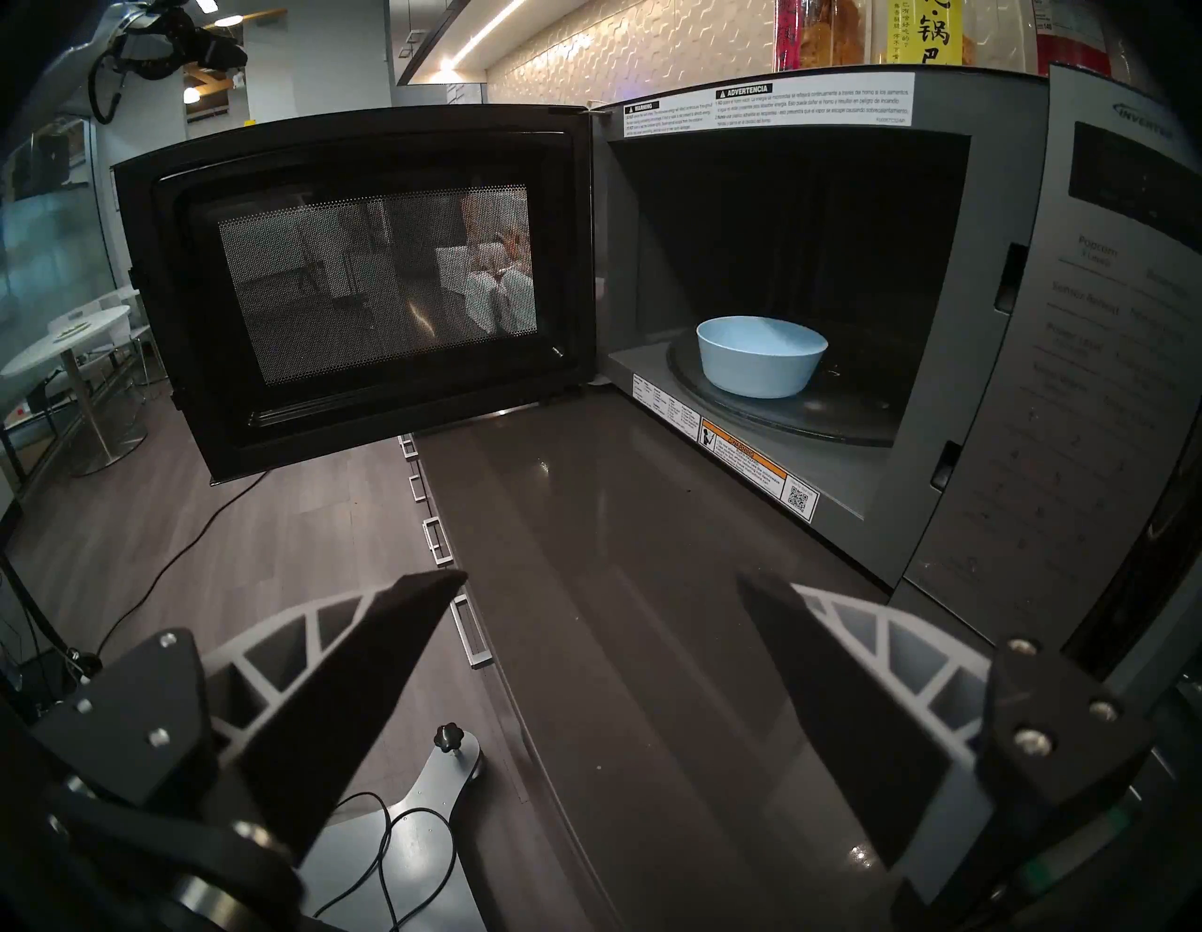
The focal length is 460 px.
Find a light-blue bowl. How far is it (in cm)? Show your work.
Position in the image: (757, 357)
Edge pixels: (700, 349), (817, 365)
Size in pixels = sqrt((817 - 700)^2 + (365 - 349)^2) = 118 px
Real size: about 10.2 cm
Distance from the camera = focal length * real size / size in pixels = 460 * 10.2 / 118 = 39.8 cm
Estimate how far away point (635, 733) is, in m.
0.220
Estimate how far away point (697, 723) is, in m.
0.224
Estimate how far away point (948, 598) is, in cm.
20.7
